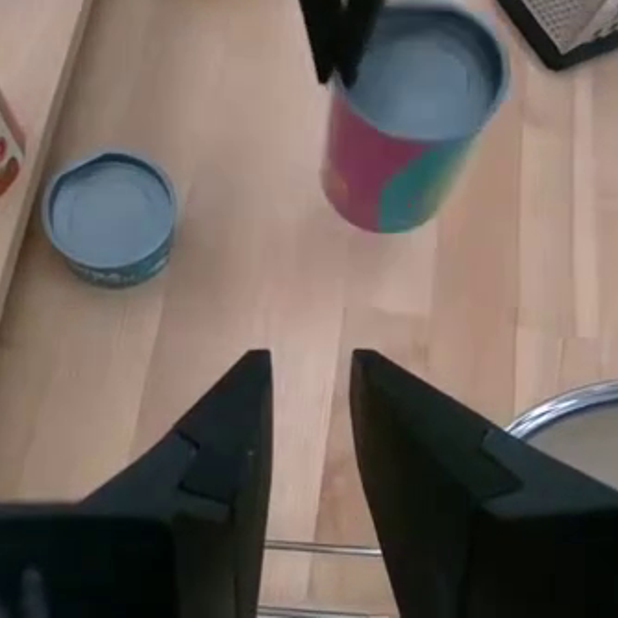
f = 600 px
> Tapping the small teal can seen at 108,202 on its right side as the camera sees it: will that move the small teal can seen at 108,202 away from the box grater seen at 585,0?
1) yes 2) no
1)
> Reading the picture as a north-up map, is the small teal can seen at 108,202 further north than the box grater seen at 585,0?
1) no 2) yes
1)
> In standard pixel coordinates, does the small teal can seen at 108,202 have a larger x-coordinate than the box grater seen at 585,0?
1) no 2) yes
1)
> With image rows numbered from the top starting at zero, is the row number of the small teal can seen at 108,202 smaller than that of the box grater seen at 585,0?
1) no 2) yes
1)
